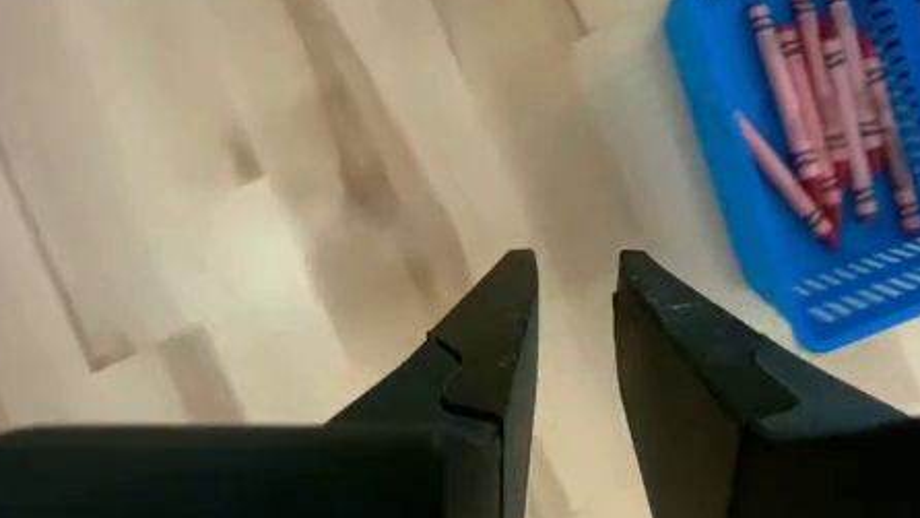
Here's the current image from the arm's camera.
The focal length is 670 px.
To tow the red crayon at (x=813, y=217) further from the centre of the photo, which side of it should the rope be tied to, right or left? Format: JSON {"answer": "right"}
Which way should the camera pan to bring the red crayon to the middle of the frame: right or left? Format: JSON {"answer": "right"}
